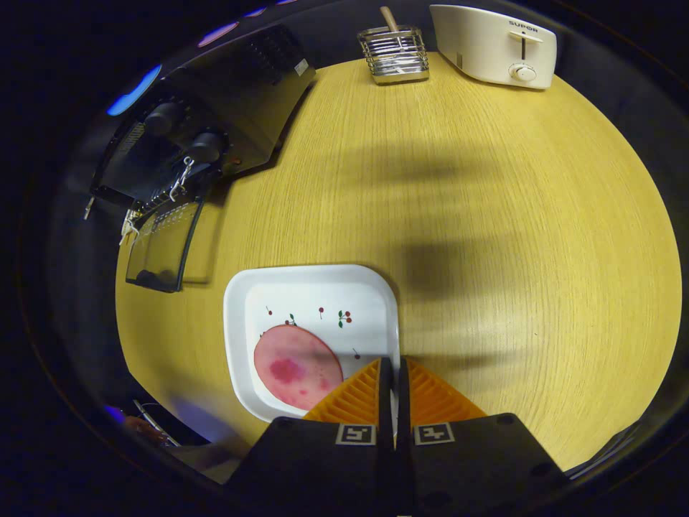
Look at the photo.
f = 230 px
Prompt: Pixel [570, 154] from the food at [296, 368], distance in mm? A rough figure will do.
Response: 349 mm

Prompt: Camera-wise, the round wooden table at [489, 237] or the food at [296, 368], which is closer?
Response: the round wooden table

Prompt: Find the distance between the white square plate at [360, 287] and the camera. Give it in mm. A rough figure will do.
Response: 171 mm

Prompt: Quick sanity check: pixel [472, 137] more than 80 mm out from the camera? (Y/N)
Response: Y

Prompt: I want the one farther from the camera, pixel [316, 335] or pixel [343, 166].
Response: pixel [343, 166]

